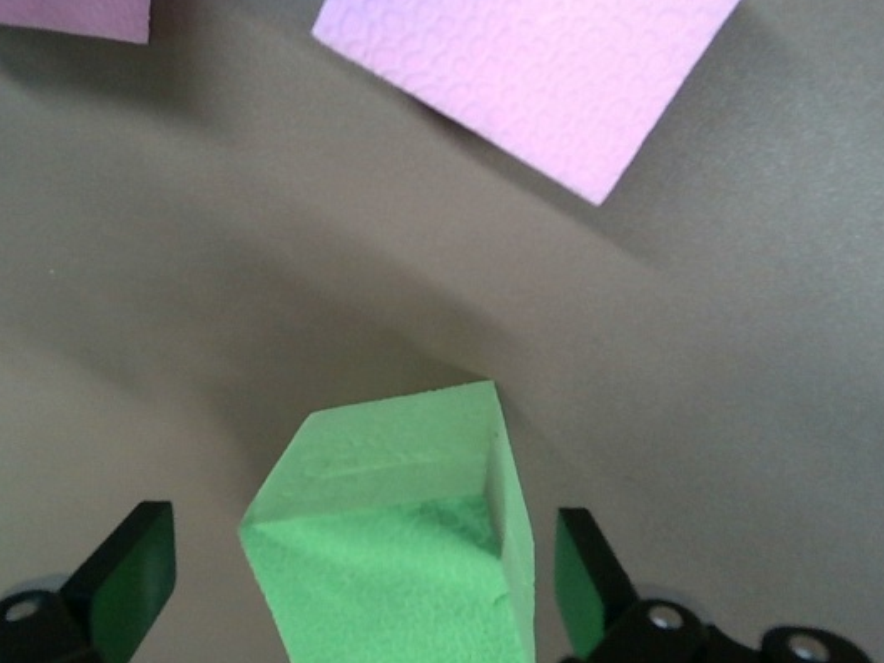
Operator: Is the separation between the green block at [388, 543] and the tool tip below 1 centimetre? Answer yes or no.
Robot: no
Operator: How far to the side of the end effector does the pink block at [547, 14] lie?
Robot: right by 3 centimetres
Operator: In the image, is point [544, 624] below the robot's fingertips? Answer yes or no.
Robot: yes
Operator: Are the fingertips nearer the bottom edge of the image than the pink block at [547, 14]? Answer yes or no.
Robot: yes
